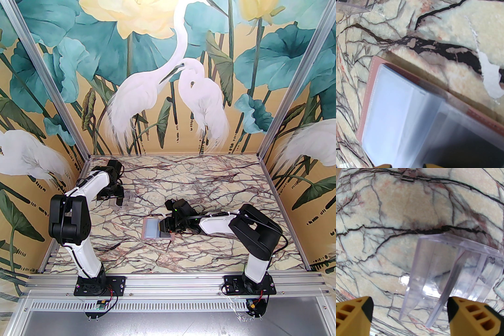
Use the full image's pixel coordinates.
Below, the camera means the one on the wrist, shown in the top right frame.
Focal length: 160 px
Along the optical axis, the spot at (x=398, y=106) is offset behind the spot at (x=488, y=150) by 2.0 inches.
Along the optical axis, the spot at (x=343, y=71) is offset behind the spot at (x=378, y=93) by 3.3 inches.
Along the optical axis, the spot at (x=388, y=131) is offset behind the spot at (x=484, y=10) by 1.8 inches.
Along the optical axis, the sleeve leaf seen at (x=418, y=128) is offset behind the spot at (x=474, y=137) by 1.0 inches.
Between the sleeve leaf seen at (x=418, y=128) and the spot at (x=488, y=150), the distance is 2.0 inches.
